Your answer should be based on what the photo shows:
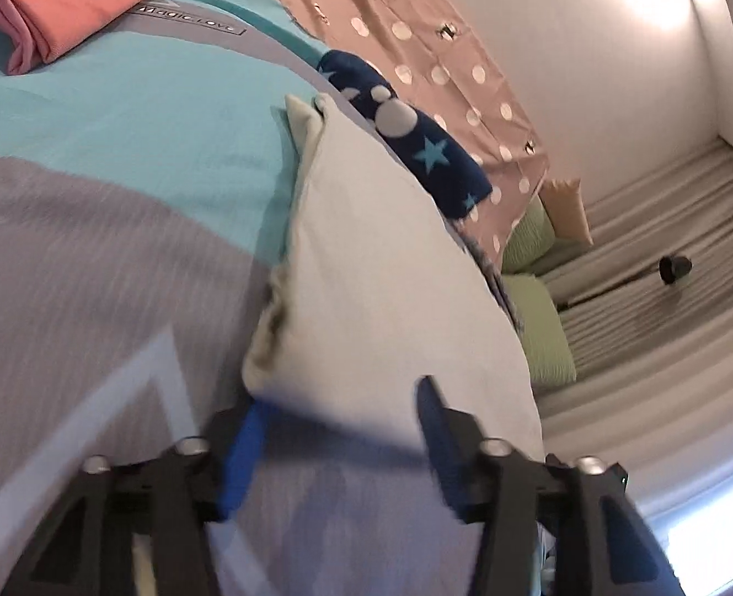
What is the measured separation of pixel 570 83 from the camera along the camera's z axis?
107.6 cm

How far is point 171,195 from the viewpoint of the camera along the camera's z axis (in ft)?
0.411

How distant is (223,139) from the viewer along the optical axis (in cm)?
16.7

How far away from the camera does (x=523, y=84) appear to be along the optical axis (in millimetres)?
1099

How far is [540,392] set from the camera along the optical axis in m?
1.366

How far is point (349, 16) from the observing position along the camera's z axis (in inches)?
27.47

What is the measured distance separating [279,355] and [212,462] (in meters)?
0.054

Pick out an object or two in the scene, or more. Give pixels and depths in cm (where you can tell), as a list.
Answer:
- pleated curtain [674,276]
- folded pink garment [56,11]
- dusty-pink polka-dot fabric [398,17]: 79.5 cm
- navy star-print cloth [414,132]: 46.9 cm

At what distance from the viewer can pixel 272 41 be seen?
0.345 meters

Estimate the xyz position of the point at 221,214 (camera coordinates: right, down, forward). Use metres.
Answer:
(-0.065, -0.038, 0.141)

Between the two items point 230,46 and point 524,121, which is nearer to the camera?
point 230,46

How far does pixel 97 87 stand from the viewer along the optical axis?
13.5 cm

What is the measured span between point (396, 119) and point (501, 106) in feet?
3.028

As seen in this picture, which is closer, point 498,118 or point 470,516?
point 470,516

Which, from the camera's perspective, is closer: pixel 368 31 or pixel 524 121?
pixel 368 31

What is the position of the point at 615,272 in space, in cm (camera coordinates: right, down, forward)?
(126.1, -12.1, 136.9)

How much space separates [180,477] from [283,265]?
103mm

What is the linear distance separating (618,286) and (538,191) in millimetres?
615
